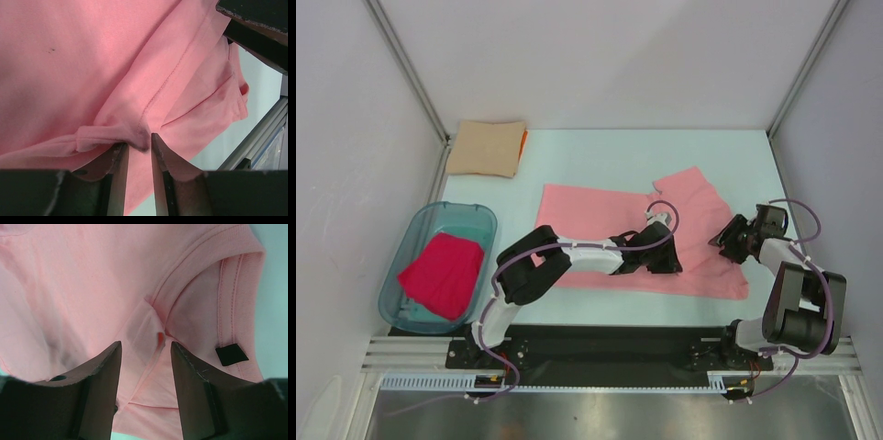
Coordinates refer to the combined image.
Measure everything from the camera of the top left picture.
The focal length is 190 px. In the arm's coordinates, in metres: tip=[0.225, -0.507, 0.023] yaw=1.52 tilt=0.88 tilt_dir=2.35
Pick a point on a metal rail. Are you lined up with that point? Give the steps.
Metal rail: at (258, 138)
Spot straight below the gripper: (139, 137)
Error right in the picture ≈ 0.311 m
Error up in the picture ≈ -0.088 m
Picture right, in the arm's axes = (cos(yaw), sin(yaw)) = (cos(1.52), sin(1.52)) = (0.051, 0.999)
Picture up, in the arm's axes = (-sin(yaw), cos(yaw)) = (-0.999, 0.051)
Move = error right · picture right + error up · picture up = 0.311 · (0.051, 0.999) + (-0.088) · (-0.999, 0.051) = (0.104, 0.306) m
Target = tip + move = (0.225, -0.507) + (0.104, 0.306) = (0.329, -0.201) m
Distance to move = √(0.104² + 0.306²) = 0.323 m
Lined up (within 0.02 m)? 0.323 ≥ 0.02, so no
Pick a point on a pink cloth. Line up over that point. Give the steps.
Pink cloth: at (106, 71)
Spot straight below the gripper: (139, 137)
Error right in the picture ≈ -0.020 m
Error up in the picture ≈ 0.052 m
Picture right, in the arm's axes = (cos(yaw), sin(yaw)) = (cos(1.52), sin(1.52)) = (0.051, 0.999)
Picture up, in the arm's axes = (-sin(yaw), cos(yaw)) = (-0.999, 0.051)
Move = error right · picture right + error up · picture up = -0.020 · (0.051, 0.999) + 0.052 · (-0.999, 0.051) = (-0.053, -0.017) m
Target = tip + move = (0.225, -0.507) + (-0.053, -0.017) = (0.172, -0.524) m
Distance to move = √((-0.053)² + (-0.017)²) = 0.056 m
Lined up before moving (within 0.02 m)? 0.056 ≥ 0.02, so no
